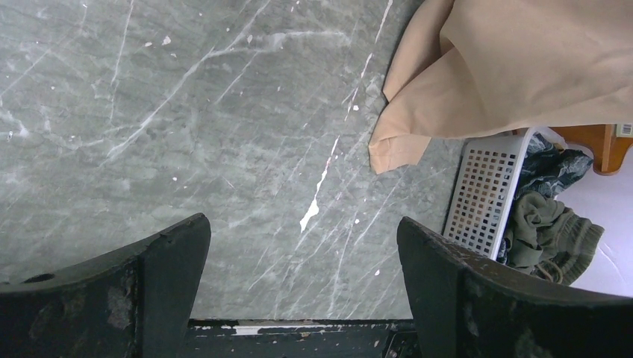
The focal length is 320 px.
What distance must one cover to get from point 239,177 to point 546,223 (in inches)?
19.44

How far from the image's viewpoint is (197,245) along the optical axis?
0.433 feet

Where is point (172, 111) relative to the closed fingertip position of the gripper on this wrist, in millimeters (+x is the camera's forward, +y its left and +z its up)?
(92, 102, 70)

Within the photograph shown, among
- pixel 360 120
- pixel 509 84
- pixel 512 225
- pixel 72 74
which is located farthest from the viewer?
pixel 512 225

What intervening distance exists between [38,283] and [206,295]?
24.6 cm

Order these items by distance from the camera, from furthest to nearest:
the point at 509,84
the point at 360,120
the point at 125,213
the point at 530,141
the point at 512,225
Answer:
the point at 512,225 > the point at 530,141 > the point at 360,120 > the point at 509,84 > the point at 125,213

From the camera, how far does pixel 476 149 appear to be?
0.529 metres

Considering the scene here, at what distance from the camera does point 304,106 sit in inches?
12.53

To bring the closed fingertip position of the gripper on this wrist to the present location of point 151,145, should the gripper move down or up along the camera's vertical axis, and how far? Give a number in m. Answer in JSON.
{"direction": "up", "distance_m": 0.044}

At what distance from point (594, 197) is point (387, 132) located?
610 mm

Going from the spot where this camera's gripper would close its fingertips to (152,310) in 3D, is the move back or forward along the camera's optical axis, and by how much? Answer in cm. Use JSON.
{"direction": "back", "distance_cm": 5.3}

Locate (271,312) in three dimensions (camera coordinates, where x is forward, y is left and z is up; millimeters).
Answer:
(353, 49, -144)

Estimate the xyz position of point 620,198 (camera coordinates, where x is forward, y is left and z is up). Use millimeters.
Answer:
(670, -641, -37)

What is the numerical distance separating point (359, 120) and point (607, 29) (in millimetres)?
225

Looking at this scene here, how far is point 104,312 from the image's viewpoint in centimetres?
7.4

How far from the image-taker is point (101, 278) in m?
0.075

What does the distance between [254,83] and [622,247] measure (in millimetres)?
800

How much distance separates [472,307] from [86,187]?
0.241 meters

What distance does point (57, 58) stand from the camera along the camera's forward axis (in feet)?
0.632

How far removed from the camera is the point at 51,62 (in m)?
0.191

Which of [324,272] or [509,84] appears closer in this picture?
[509,84]

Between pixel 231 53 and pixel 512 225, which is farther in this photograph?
pixel 512 225

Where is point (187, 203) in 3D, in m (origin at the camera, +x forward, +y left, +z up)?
(0.265, 0.106, -0.018)

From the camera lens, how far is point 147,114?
0.231 metres

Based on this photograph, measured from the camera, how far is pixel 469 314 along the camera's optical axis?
7.9cm

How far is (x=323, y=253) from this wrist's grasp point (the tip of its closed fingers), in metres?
0.247

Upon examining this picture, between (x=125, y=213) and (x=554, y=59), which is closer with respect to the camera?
(x=125, y=213)
